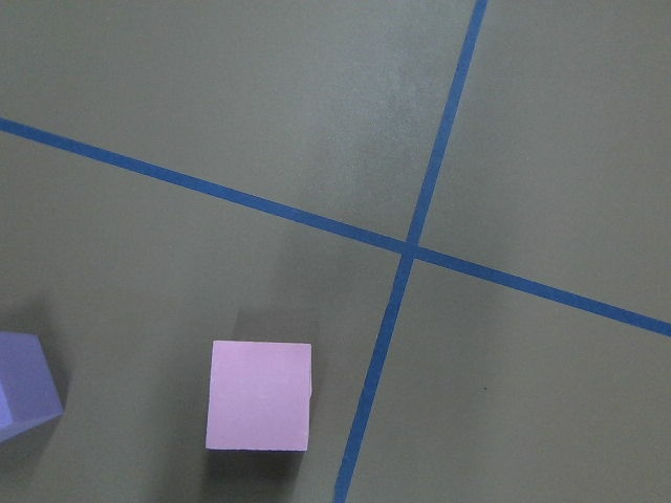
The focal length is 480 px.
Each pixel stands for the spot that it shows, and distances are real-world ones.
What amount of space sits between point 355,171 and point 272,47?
13.1 cm

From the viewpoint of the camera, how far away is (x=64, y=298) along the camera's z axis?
0.36 m

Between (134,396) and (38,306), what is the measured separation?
0.10 m

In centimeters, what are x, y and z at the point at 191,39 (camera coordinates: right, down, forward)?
(-12.3, -17.9, 41.0)

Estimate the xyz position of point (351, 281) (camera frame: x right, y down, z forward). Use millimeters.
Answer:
(12, 24, 372)

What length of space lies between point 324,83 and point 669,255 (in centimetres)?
31.3

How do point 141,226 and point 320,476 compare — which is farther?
point 141,226

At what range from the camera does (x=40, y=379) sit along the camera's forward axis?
33.1cm

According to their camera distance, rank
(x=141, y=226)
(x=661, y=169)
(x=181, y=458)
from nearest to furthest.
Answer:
1. (x=181, y=458)
2. (x=141, y=226)
3. (x=661, y=169)

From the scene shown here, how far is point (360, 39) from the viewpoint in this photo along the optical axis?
417mm

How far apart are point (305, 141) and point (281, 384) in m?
0.20

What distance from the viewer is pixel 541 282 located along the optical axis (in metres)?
0.38

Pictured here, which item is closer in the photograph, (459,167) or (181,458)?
(181,458)

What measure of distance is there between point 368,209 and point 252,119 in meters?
0.12

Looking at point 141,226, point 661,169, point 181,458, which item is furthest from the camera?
point 661,169

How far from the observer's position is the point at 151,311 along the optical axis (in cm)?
36.1

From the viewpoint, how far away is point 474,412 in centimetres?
35.6

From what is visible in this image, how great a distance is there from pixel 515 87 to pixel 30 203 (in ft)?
1.33

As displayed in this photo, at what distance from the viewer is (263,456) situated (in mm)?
343

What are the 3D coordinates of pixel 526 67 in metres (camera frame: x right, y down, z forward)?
(0.165, -0.157, 0.417)

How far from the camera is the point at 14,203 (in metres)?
0.37

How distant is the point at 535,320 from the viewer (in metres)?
0.37
